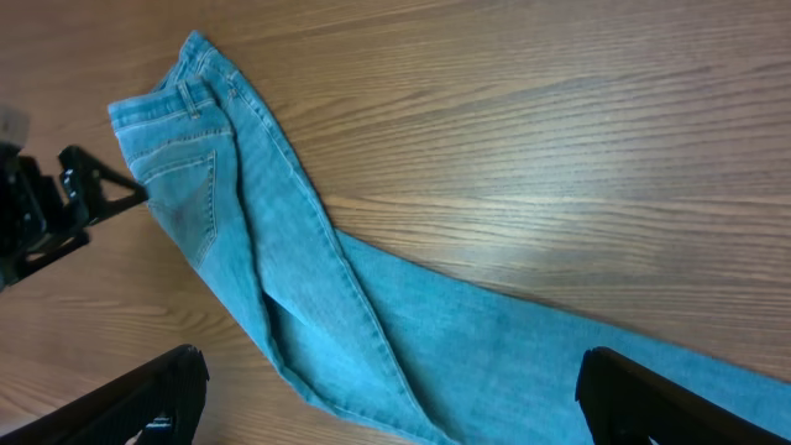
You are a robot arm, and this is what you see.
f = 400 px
To be in line with the jeans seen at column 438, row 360, the fingertips should slide 1.9in to the right.
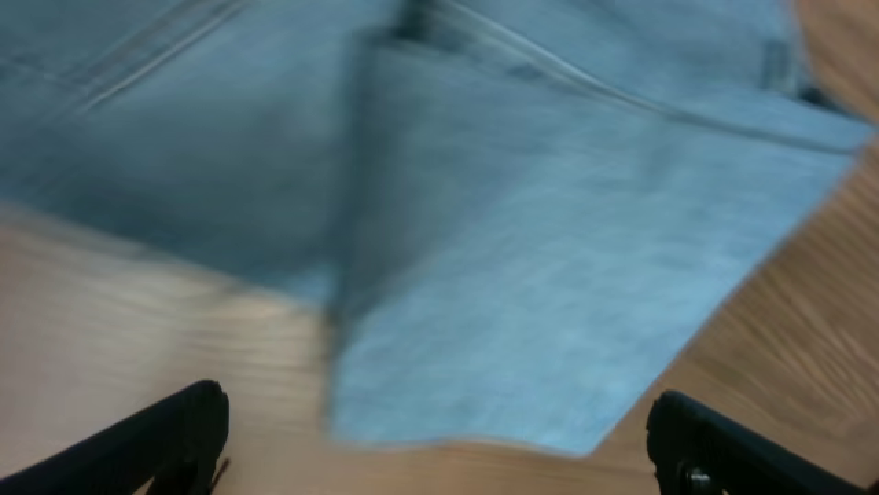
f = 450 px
To be in line with the grey trousers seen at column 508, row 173, the fingertips should slide 1.3in to the right.
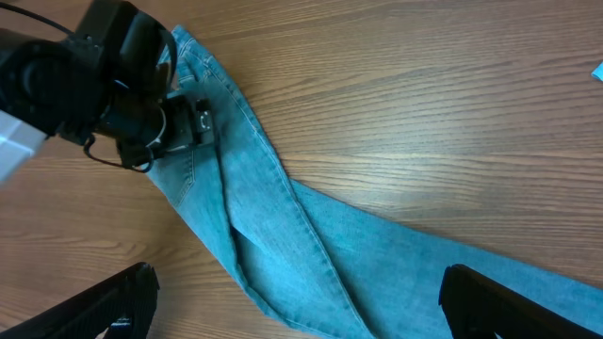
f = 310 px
To be in line with the jeans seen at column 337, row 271, the fingertips should slide 2.2in to the right.
